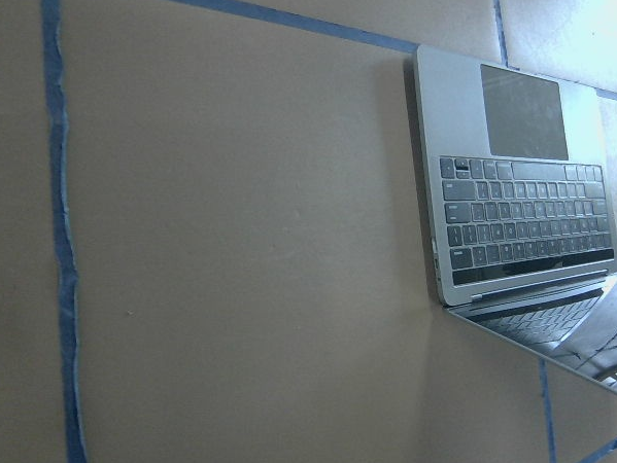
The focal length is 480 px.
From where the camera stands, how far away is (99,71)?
0.828ft

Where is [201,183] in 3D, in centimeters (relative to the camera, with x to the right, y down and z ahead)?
(-6.2, -2.8, 27.8)

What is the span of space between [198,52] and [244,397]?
8.10 inches

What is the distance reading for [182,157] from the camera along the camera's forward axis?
273 millimetres

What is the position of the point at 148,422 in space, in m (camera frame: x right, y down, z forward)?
(-0.083, 0.099, 0.245)

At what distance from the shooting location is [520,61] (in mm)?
488

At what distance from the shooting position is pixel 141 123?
262 millimetres

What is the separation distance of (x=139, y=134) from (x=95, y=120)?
0.023 meters

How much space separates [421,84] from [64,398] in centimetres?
32.5

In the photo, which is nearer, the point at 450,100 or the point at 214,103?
the point at 214,103

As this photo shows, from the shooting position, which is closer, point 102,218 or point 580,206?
point 102,218

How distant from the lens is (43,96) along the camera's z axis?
236 millimetres

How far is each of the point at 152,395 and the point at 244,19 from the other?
0.234 metres

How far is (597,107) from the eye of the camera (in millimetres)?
558

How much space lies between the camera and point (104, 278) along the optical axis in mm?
242

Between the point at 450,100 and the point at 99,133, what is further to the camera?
the point at 450,100

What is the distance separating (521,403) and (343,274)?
0.747 ft

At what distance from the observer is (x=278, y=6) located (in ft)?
1.064

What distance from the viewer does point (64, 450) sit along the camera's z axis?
0.730 feet

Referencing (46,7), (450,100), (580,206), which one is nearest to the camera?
(46,7)

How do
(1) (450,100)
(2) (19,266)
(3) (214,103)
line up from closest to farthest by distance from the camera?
(2) (19,266) → (3) (214,103) → (1) (450,100)

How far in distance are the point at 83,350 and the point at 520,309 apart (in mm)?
338

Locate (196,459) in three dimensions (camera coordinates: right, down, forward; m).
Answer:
(-0.061, 0.124, 0.257)
